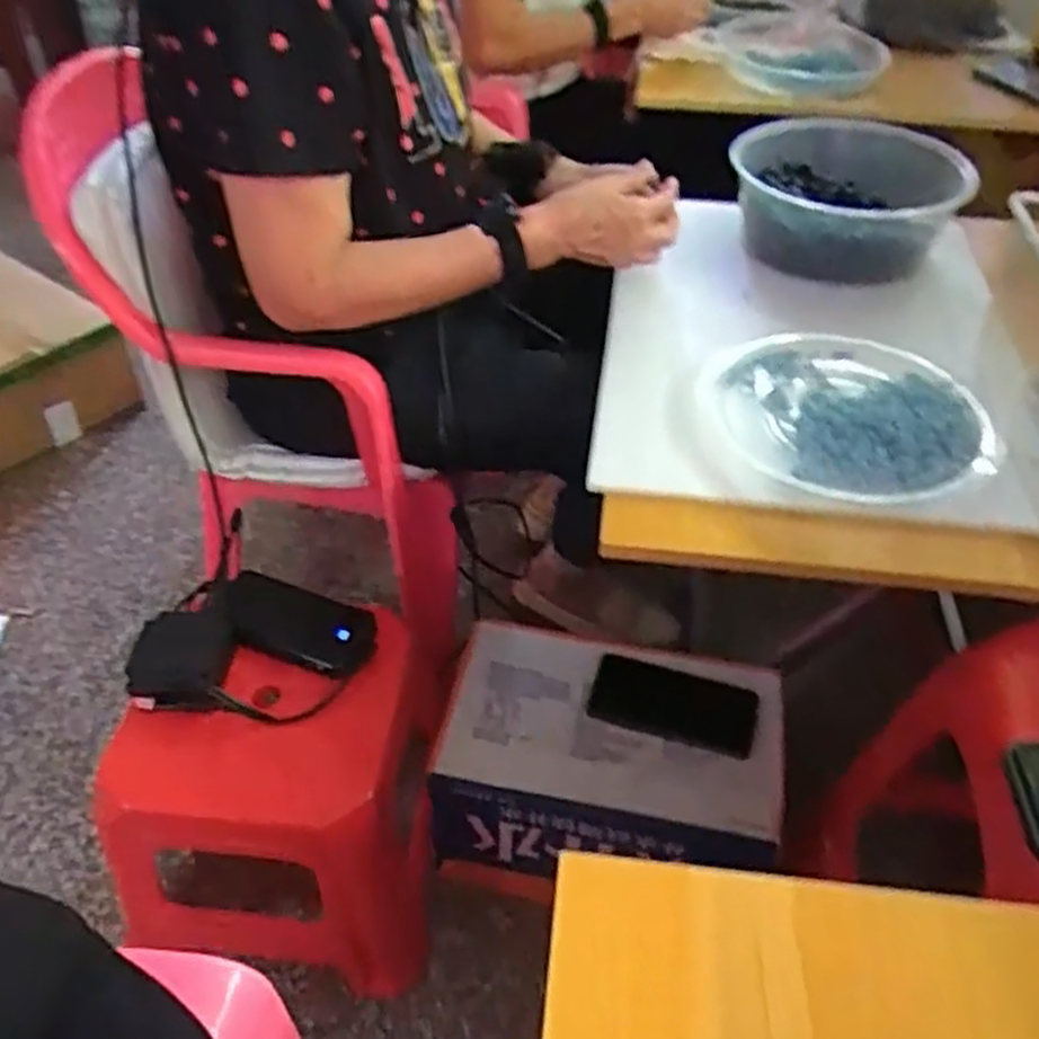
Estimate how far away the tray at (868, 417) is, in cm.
74.6
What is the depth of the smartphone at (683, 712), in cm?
91.4
